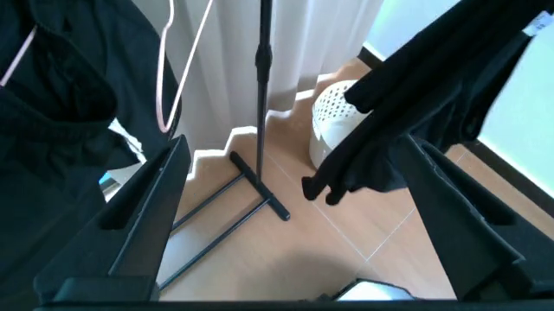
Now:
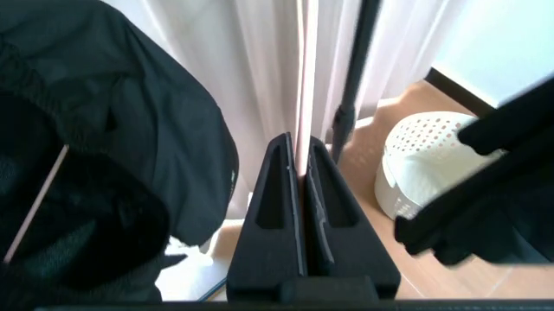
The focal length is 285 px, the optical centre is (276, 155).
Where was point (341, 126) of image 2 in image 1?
[261, 63]
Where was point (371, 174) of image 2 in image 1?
[307, 136]
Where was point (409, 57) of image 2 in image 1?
[341, 33]
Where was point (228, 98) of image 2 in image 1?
[172, 46]
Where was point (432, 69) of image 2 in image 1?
[363, 48]
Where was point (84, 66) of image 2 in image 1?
out of view
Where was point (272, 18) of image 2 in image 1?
out of view
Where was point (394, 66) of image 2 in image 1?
[327, 39]
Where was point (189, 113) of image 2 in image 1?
[134, 42]
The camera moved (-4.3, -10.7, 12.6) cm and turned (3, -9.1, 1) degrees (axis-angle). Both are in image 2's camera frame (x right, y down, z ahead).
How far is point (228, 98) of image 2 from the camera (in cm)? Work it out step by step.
In image 1: (172, 46)
Lens distortion: small
Corrected for the turn = (172, 46) rotated by (-3, 9.1, -1) degrees = (221, 68)
Disparity in y = 68 - 98 = -30 px
Pixels from centre = 68 - 155 = -87 px
Depth = (focal length * move down - pixels from centre * move ahead) / disparity = (285 * (-10.7) - (-87) * 12.6) / (-30) = (-3049.5 - (-1096.2)) / (-30) = -1953.3 / (-30) = 65.1 cm
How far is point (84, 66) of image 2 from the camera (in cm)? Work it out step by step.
In image 1: out of view, so can't triangulate
Estimated depth: about 25.0 cm
